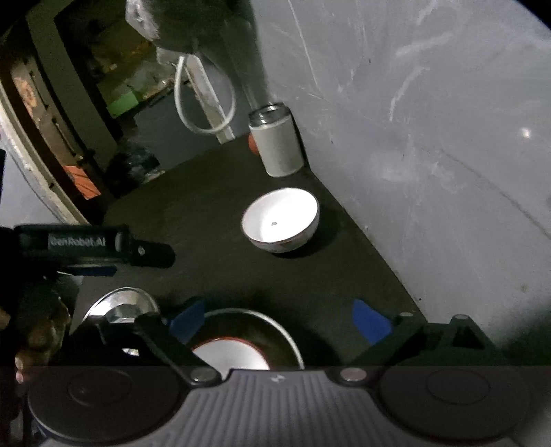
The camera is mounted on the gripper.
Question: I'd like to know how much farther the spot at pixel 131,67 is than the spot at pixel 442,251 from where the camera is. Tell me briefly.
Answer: Looks like 122.6 cm.

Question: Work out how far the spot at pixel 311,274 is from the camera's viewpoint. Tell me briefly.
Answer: Somewhere near 24.6 cm.

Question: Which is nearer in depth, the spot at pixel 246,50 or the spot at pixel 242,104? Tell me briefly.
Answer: The spot at pixel 246,50.

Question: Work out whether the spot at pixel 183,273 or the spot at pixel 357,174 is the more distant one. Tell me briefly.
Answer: the spot at pixel 183,273

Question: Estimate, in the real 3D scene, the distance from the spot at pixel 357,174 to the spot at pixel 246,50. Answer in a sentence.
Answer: They're about 35.7 cm apart.

